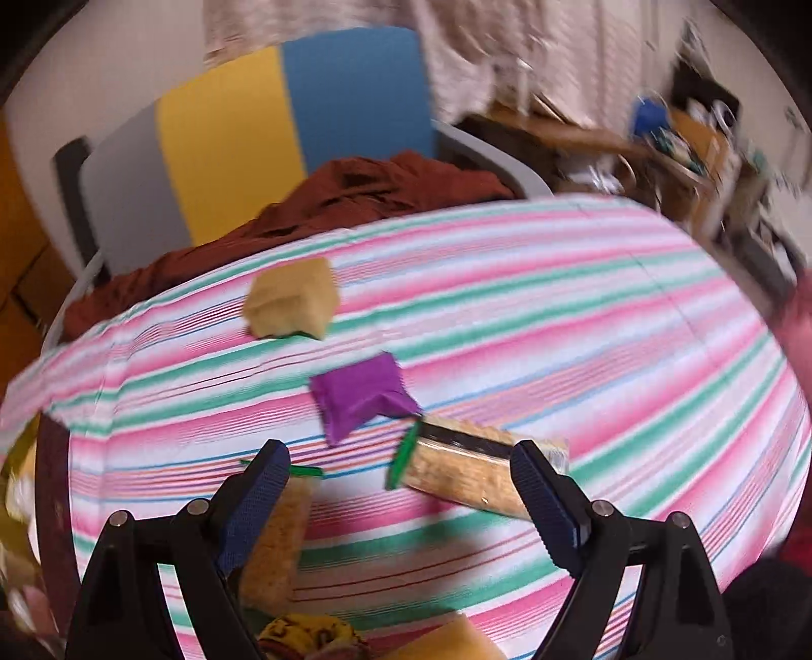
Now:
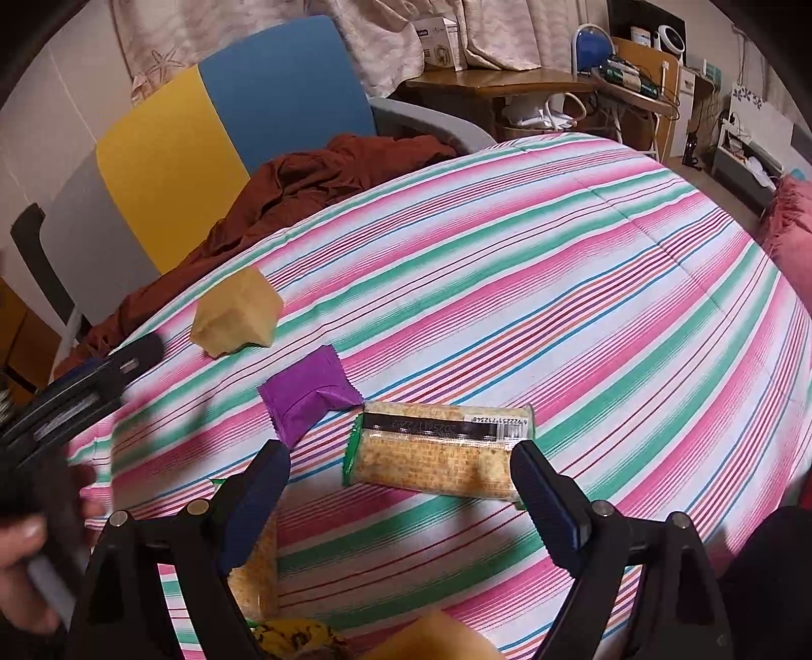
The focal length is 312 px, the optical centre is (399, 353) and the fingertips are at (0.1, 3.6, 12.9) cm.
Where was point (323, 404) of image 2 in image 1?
[380, 407]
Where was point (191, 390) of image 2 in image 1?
[225, 364]
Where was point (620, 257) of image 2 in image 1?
[653, 325]
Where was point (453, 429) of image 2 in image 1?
[504, 451]
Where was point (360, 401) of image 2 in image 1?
[418, 411]
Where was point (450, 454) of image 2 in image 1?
[499, 473]
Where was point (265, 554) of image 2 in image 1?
[297, 544]
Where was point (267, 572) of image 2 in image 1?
[290, 564]
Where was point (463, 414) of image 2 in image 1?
[513, 439]
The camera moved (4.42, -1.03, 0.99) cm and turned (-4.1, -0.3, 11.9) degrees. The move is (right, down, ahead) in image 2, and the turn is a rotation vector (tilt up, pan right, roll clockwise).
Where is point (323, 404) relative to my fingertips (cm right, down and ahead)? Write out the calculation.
Same point in image 1: (380, 407)
Lens distortion: small
With the camera's turn undone = (380, 407) rotated by (4.1, 0.3, -11.9) degrees = (391, 387)
Disparity in x = 391 − 323 = 68 px
Pixels from centre = 391 − 399 = -8 px
Depth = (focal length × move right − pixels from centre × move ahead) / disparity = (312 × 4.42 − (-8) × 0.99) / 68 = (1379.04 − (-7.92)) / 68 = 1386.96 / 68 = 20.4 cm
Right of the camera = (x − centre x) × depth / focal length = (323 − 399) × 20.4 / 312 = -5.0 cm
Down from the camera = (y − centre y) × depth / focal length = (404 − 353) × 20.4 / 312 = 3.3 cm
From the fingertips = (right, down, depth) − fingertips = (-5.0, 3.3, 20.4) − (0.1, 3.6, 12.9) = (-5.1, -0.3, 7.5) cm
If I closed now, would that point be between the fingertips? no
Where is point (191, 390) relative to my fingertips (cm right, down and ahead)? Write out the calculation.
Same point in image 1: (225, 364)
Lens distortion: too large to triangulate
Estimated depth ≈ 24.9 cm
Right of the camera ≈ -19.9 cm
Down from the camera ≈ 3.5 cm
From the fingertips = (right, down, depth) − fingertips = (-19.9, 3.5, 24.9) − (0.1, 3.6, 12.9) = (-20.0, -0.1, 12.0) cm
If I closed now, would that point be between the fingertips? no
